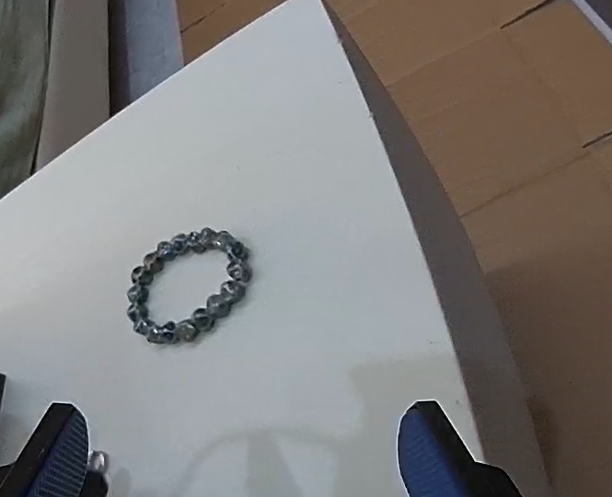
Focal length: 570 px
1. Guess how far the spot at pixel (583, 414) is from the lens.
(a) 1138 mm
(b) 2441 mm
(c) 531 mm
(c) 531 mm
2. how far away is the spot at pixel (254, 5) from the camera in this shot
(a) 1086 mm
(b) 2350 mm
(a) 1086 mm
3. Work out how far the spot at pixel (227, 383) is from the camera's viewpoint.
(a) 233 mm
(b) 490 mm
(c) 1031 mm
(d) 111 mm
(a) 233 mm
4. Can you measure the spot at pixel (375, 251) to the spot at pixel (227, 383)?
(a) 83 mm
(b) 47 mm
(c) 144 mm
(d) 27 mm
(a) 83 mm
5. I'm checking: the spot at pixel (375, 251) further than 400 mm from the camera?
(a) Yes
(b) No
(b) No
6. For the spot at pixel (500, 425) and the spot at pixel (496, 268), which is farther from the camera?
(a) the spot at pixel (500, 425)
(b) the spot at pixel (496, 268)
(b) the spot at pixel (496, 268)
